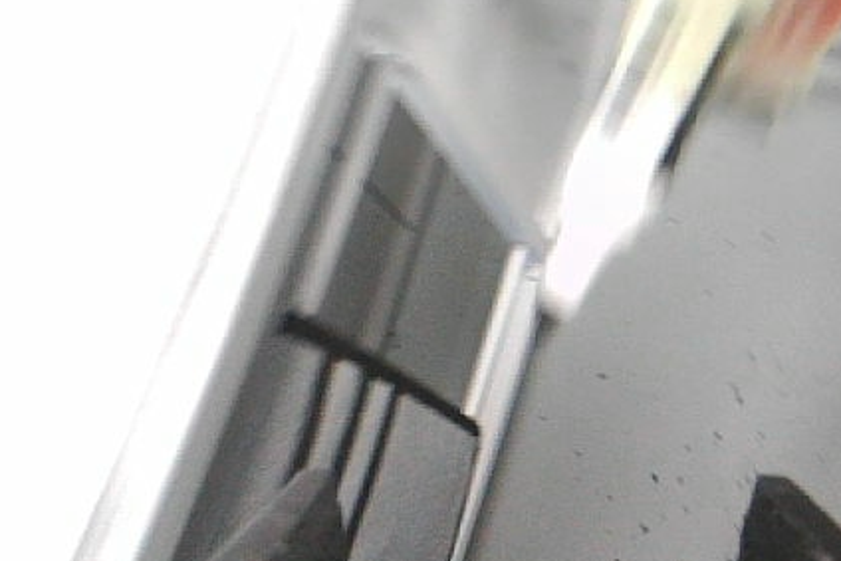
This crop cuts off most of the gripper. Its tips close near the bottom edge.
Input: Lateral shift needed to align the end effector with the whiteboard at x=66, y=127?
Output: left 13.8 cm
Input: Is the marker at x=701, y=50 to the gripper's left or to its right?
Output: right
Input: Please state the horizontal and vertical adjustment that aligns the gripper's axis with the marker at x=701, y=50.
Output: right 2.1 cm; up 5.4 cm
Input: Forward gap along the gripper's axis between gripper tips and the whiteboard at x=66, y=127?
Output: ~19.3 cm
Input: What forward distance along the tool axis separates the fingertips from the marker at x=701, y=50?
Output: ~2.9 cm
